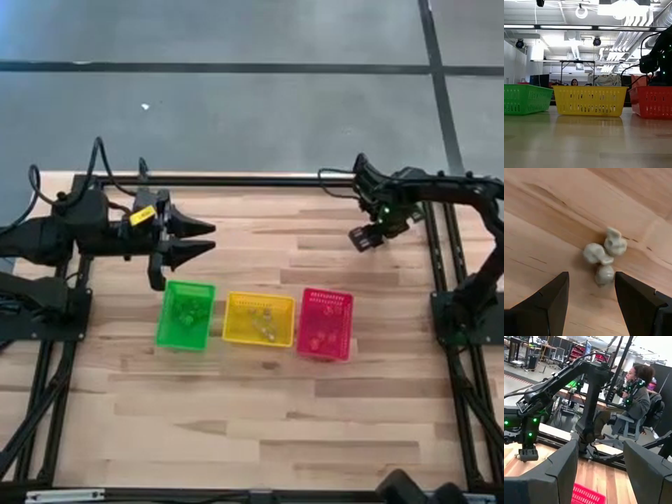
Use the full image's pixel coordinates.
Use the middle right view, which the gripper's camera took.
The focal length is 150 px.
three-part end effector move to the Halloween decoration at <603, 257>: Right: 5 mm, up: 18 mm, back: 4 mm.
